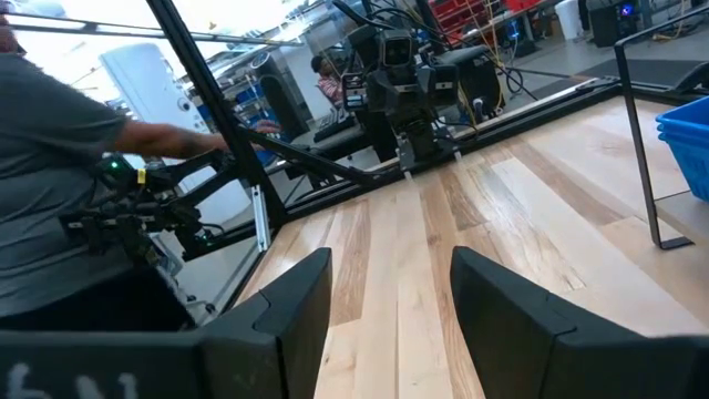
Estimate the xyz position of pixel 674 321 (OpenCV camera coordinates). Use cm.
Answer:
(22.4, 8.5, 25.4)

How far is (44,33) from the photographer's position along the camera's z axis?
3.172m

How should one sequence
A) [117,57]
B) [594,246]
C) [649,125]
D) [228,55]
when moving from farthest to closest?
[228,55], [117,57], [649,125], [594,246]

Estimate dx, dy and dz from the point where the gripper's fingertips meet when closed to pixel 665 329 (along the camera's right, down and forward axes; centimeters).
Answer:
(20.5, 7.1, 14.3)

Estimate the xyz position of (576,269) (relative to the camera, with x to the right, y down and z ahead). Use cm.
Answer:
(20.4, 6.3, 33.5)

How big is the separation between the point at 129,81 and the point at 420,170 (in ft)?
12.746

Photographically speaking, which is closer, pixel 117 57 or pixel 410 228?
pixel 410 228

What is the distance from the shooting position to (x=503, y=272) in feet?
0.284

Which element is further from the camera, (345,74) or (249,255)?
(249,255)

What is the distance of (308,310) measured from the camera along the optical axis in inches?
2.94

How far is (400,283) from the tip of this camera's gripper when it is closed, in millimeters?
341

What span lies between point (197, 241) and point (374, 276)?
0.605 m

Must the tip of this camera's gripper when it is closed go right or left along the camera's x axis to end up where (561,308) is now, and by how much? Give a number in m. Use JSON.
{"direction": "right", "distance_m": 0.028}

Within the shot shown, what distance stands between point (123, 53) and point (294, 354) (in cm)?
445.3

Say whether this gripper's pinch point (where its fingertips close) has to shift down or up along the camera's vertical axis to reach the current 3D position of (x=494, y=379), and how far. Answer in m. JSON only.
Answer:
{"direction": "down", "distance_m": 0.021}

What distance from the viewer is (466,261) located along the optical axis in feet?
0.308

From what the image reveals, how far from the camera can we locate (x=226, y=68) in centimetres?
422.6

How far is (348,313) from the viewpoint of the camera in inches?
16.89

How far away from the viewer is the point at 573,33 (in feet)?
13.976

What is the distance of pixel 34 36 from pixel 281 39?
91.93 inches

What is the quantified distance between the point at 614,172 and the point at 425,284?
27.9 cm

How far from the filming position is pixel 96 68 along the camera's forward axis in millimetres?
3467

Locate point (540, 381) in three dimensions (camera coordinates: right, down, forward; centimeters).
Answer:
(3.2, 3.2, 6.3)

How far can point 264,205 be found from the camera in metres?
0.793

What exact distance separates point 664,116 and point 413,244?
0.308 metres

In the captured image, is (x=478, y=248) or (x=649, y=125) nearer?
(x=478, y=248)

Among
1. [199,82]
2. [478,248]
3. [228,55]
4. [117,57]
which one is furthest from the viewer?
[228,55]
